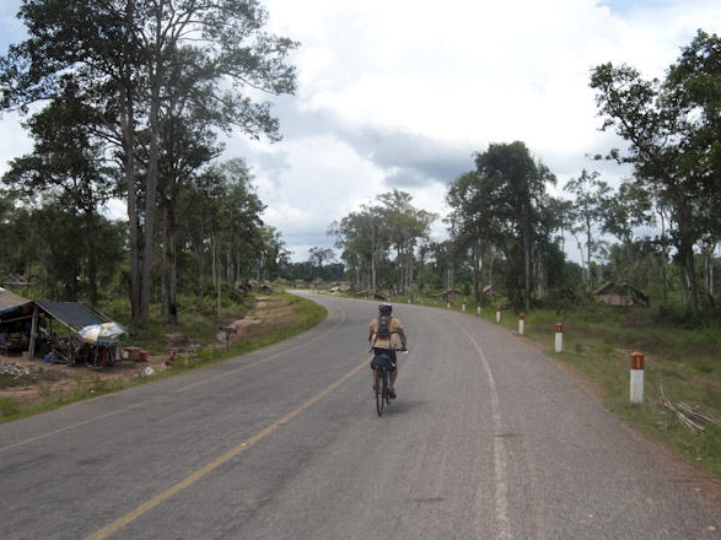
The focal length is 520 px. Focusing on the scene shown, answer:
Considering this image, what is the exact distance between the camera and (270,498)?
464cm

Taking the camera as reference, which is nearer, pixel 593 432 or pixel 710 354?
pixel 593 432

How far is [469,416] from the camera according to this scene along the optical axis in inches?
304

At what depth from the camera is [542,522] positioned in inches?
159

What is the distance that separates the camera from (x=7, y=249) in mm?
49215

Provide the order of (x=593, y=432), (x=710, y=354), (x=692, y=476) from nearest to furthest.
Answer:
(x=692, y=476)
(x=593, y=432)
(x=710, y=354)

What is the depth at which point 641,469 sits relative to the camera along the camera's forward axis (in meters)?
5.36

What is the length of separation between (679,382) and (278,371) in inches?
387

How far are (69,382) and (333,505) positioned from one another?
43.2 feet

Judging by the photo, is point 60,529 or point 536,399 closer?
point 60,529

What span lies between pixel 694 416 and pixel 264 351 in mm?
14432

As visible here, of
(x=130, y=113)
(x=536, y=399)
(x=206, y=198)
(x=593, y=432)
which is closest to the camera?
(x=593, y=432)

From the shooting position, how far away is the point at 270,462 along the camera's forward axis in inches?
225

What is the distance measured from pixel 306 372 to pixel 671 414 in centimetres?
789

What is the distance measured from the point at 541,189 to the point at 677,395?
114 feet

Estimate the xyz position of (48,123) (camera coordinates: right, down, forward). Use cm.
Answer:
(-1549, -728, 2543)

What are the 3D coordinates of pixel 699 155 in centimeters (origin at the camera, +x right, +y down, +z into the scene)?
(1418, -480, 2167)

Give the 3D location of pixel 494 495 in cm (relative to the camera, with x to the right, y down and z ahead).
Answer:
(120, 202, 462)

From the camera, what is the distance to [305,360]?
15.5 meters

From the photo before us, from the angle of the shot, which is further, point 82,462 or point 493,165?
point 493,165

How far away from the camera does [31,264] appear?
58.3m

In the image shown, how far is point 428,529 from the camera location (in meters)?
3.95

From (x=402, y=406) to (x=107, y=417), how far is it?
4.92m
